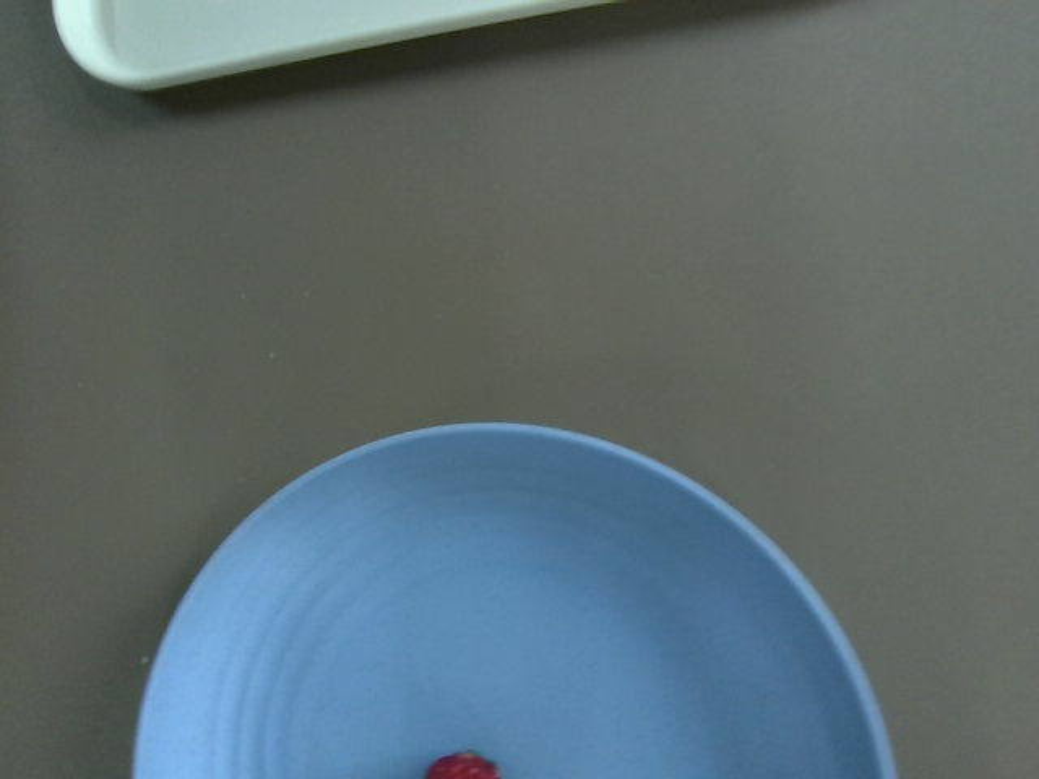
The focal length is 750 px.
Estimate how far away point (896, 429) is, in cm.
22.5
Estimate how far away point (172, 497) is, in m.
0.267
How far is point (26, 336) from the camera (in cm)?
28.0
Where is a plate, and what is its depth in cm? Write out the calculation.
Location: (487, 583)
Endpoints: (182, 601), (822, 601)
Apparent size = 822 − 182 = 640 px
True size ≈ 18.7 cm
Distance from the camera = focal length × true size / apparent size = 750 × 18.7 / 640 = 21.9 cm
